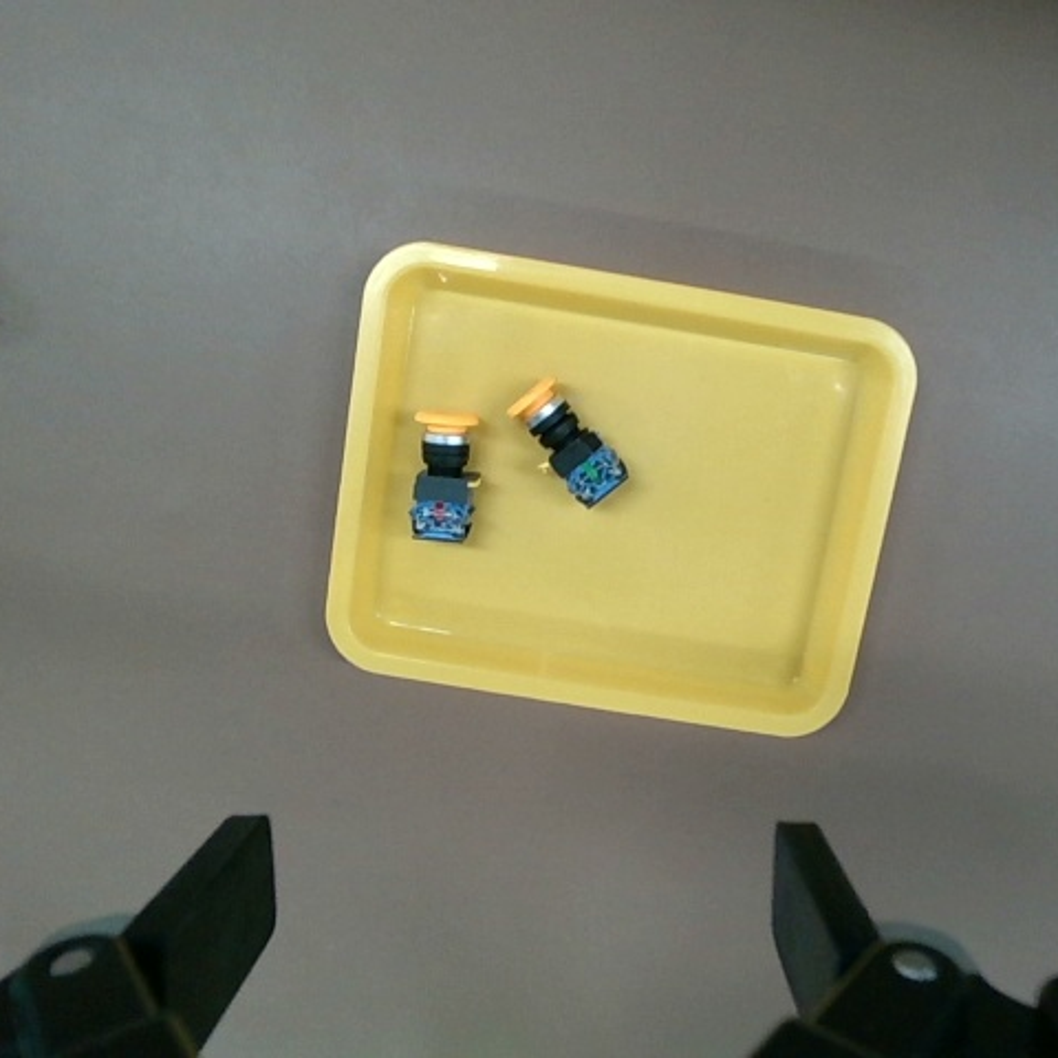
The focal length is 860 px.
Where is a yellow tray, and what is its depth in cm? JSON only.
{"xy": [699, 600], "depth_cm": 55.7}
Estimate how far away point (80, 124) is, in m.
0.511
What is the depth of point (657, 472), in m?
0.543
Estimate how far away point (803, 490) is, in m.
0.545
